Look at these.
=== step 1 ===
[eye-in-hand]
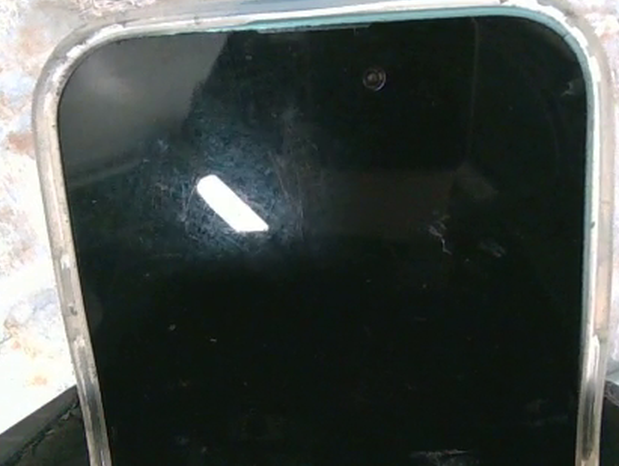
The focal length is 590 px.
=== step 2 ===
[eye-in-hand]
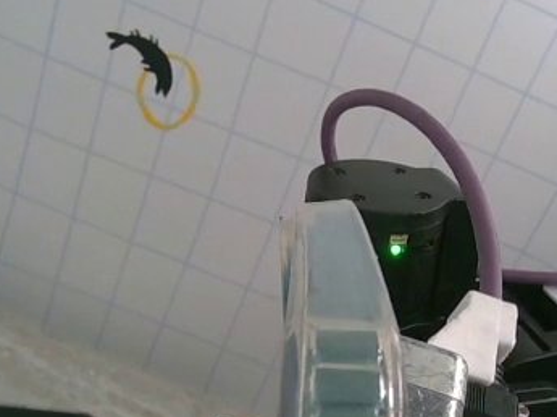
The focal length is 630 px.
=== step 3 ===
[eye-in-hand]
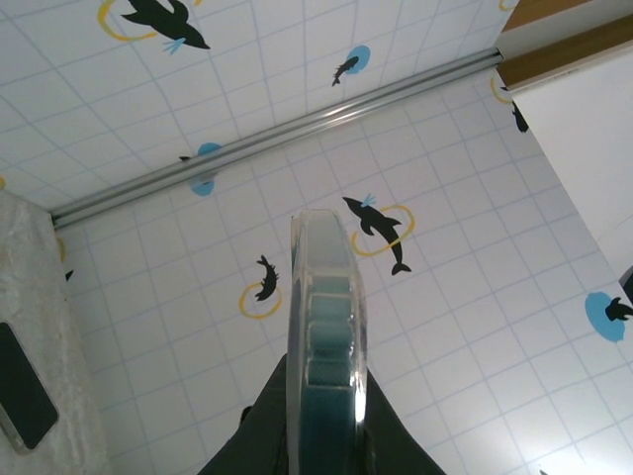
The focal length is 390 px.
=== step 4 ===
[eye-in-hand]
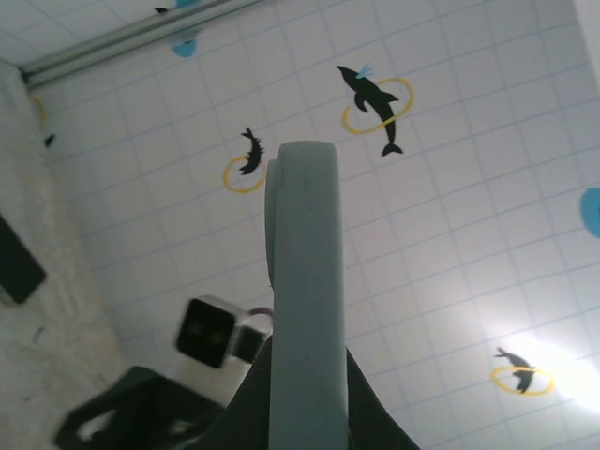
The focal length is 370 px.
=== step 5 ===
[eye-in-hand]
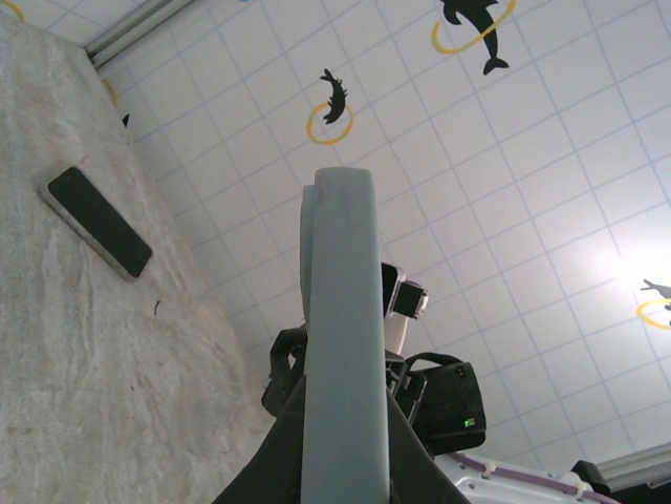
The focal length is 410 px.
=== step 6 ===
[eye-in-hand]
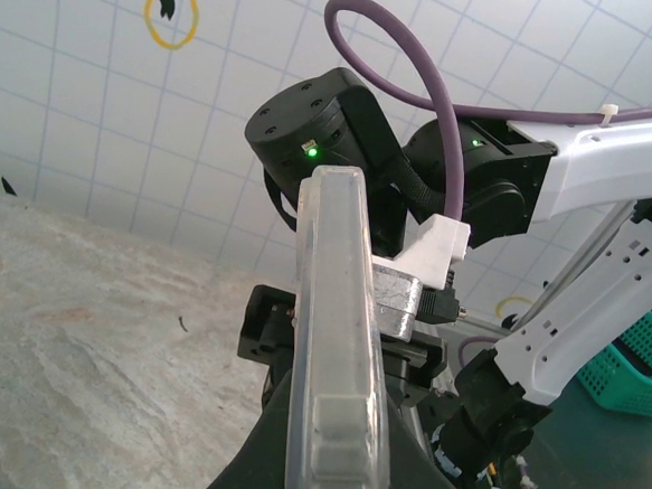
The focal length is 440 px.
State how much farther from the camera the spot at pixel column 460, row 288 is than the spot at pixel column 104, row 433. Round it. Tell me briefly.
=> I'd say 0.41m.
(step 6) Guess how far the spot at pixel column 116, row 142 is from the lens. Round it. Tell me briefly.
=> 0.63m from the camera.
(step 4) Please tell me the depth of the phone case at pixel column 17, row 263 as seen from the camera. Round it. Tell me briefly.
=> About 0.46m from the camera.
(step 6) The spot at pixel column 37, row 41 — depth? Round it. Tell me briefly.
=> Roughly 0.56m from the viewpoint.
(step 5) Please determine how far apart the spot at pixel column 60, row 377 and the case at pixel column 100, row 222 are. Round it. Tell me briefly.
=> About 0.20m, straight-line.
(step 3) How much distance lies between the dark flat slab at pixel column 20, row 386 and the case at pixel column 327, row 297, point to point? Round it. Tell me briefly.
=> Roughly 0.55m in a straight line.
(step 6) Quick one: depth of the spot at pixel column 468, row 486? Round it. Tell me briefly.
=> 0.49m, roughly.
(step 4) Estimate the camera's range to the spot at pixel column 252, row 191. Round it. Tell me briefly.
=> Estimated at 0.67m.
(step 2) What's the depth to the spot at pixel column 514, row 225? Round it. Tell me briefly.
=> About 0.69m from the camera.
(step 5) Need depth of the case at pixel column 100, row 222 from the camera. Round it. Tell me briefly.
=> I'd estimate 0.50m.
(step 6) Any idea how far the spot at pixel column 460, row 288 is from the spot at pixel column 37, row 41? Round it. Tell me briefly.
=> 0.75m
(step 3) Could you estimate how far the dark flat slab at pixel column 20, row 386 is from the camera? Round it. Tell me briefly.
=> Its depth is about 0.46m.
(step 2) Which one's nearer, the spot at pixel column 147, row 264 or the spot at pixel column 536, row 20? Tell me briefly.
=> The spot at pixel column 536, row 20 is the nearer one.
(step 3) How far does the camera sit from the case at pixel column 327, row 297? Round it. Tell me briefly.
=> About 0.07m.
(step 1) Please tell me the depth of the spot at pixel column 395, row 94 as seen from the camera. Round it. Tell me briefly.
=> 0.08m from the camera.
